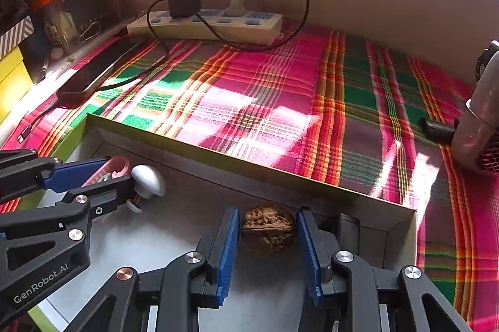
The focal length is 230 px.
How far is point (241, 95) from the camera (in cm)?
20.9
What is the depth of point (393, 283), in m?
0.07
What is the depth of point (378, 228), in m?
0.13
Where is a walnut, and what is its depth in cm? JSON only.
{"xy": [267, 231], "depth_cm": 11.1}
